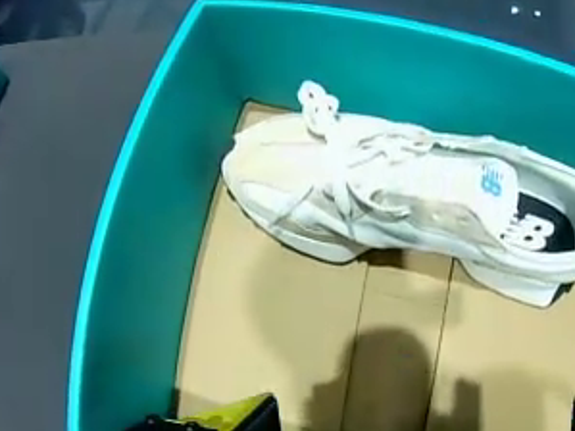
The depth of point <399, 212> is 0.220 m.
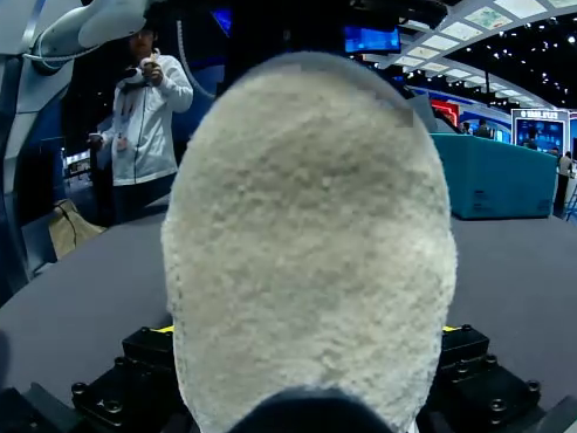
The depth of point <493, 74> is 3.869 m.
